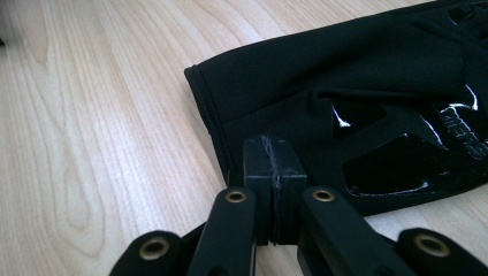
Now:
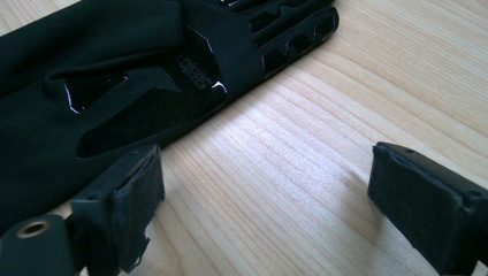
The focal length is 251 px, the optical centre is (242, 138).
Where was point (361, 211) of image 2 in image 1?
out of view
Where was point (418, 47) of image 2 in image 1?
out of view
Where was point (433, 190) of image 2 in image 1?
on the gripper
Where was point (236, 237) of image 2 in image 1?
out of view
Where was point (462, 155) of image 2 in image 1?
out of view
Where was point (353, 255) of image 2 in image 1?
out of view
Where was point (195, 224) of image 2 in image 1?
out of view
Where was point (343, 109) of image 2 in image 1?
out of view
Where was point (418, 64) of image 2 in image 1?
out of view
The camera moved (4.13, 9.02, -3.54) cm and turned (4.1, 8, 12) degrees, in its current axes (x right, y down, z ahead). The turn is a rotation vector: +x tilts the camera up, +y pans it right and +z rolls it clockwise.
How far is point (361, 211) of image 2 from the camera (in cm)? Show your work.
Same point in image 1: out of view, so can't triangulate
Estimated depth ≈ 10.0 cm
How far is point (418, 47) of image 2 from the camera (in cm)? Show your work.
Same point in image 1: out of view, so can't triangulate
Estimated depth ≈ 14.3 cm
